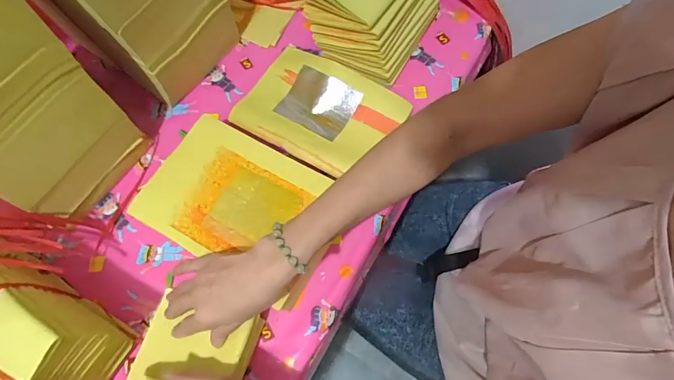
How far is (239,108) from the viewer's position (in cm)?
53.7

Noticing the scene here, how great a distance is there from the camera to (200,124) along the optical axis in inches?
18.58

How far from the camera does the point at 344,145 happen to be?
0.495 m

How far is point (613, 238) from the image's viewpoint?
0.225m

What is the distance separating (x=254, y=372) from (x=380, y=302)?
0.262 m

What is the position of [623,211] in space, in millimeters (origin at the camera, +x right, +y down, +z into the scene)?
(170, 13, 216)

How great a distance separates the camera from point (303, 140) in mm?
501

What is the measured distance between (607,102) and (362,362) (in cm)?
101.0

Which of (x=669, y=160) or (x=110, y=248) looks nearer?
(x=669, y=160)

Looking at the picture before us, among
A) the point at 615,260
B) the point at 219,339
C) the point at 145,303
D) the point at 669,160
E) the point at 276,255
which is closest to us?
the point at 669,160

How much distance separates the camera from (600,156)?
24.3 centimetres

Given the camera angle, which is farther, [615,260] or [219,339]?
[219,339]

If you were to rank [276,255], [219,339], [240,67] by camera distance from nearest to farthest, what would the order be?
[276,255], [219,339], [240,67]

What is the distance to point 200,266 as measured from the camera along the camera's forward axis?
0.379 metres

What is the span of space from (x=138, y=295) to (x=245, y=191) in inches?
7.47

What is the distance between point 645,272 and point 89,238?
1.912ft

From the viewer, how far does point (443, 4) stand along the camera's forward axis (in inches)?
22.30

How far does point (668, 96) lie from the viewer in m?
0.216

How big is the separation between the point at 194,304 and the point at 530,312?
294 millimetres

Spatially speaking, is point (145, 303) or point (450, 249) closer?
point (145, 303)

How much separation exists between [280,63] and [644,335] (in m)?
0.514

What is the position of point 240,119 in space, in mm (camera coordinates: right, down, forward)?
(-141, -102, 528)

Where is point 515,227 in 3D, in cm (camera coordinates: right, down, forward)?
(17.0, 3.6, 34.6)
